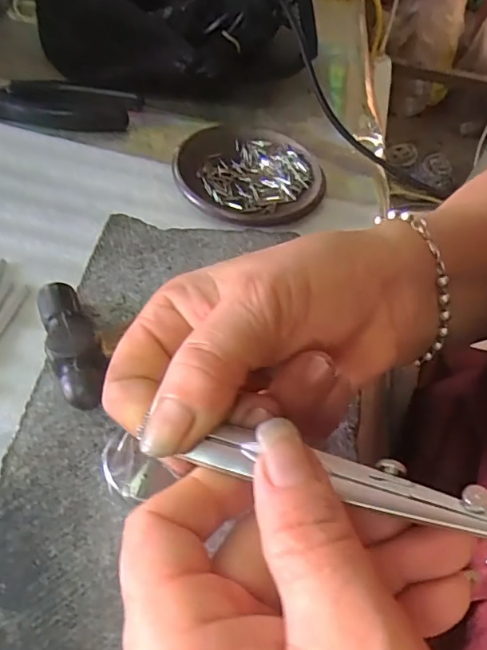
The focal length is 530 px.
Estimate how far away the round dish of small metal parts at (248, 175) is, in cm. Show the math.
Edges: (172, 169), (326, 185)
Real span ≈ 12.0 cm
Apparent span = sqrt((326 - 172)^2 + (185 - 169)^2) = 155 px
Distance = focal length * real span / apparent span = 530 * 12.0 / 155 = 41.0 cm
